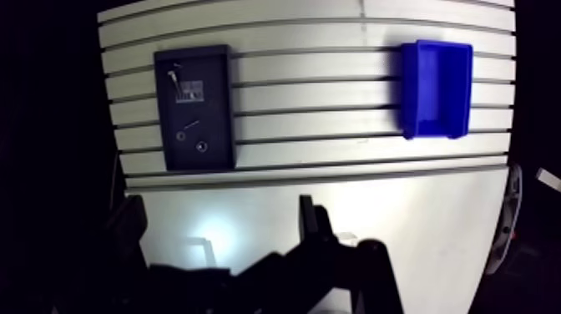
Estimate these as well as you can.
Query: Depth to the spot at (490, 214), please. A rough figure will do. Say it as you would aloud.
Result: fifty-eight centimetres
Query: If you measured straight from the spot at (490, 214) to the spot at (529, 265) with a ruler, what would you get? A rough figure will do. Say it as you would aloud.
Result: one hundred ninety-nine centimetres
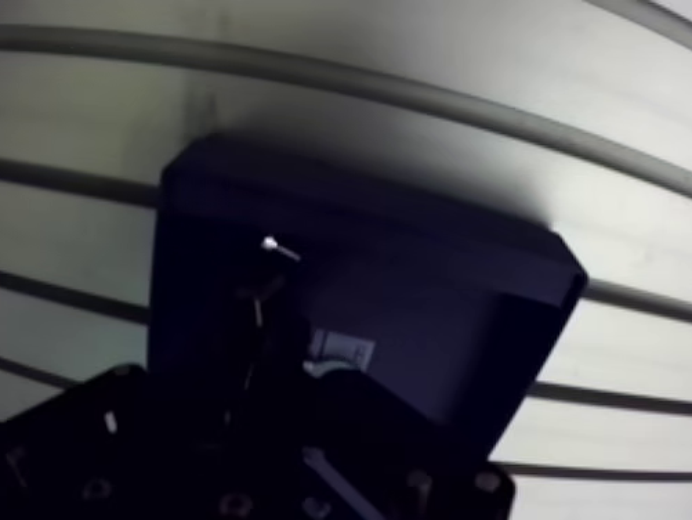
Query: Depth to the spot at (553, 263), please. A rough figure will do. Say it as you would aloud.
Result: fifteen centimetres
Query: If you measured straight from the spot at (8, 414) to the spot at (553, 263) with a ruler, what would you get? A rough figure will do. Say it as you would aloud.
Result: twenty-six centimetres
